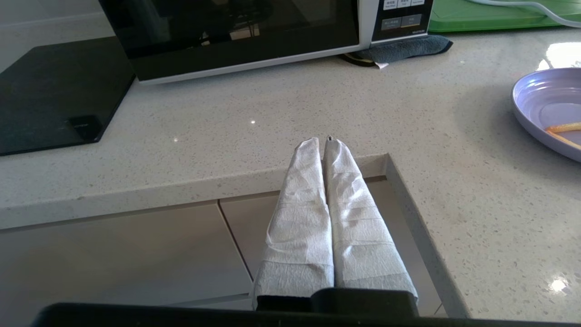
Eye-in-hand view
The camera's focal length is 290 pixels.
Operator: From where this photo was taken, how far away is the dark cloth at pixel (399, 48)? (in mm) Reply in plain English.
Robot: Roughly 474 millimetres from the viewpoint.
Operator: What's the distance to the point at (380, 129) from the camera position? (in mm) Reply in plain English.
Robot: Maybe 360 millimetres.
Operator: Between the point at (224, 167) and the point at (441, 77), which is nearer the lens? Reply in plain English.
Robot: I'd say the point at (224, 167).
Operator: Less than 480 millimetres from the camera: is that where the point at (38, 205) is? Return a boolean.
Robot: true
Operator: Need depth of the point at (428, 146) from the camera. (in mm) Reply in plain English.
Robot: 331 millimetres, roughly.
Operator: Find the depth of the point at (515, 171). (in mm) Reply in plain English.
Robot: I'd say 299 millimetres.
Operator: Give the depth of the point at (443, 99) relative to the camera. (in mm) Reply in plain English.
Robot: Around 385 millimetres.
